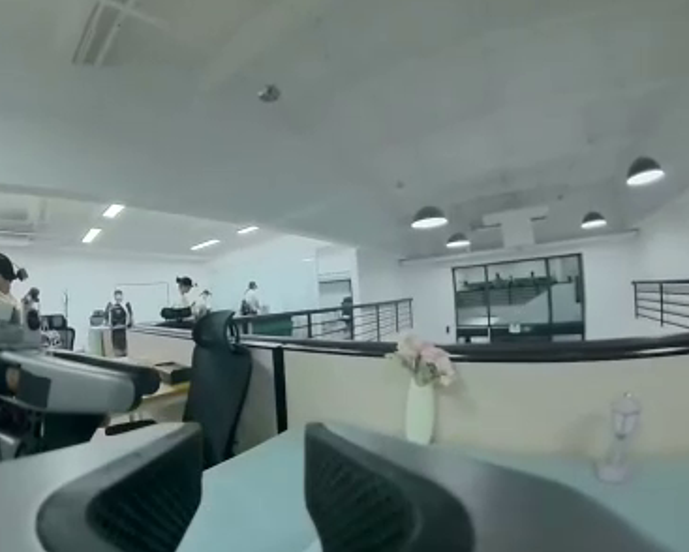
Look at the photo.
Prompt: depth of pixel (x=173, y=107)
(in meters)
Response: approx. 2.145 m

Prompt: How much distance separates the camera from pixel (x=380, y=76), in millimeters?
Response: approx. 2772 mm

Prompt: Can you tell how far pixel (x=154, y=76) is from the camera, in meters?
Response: approx. 1.947 m

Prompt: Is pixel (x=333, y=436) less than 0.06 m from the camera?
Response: no

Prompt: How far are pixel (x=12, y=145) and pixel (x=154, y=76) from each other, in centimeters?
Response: approx. 149.1 cm

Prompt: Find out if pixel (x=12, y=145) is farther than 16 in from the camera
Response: yes

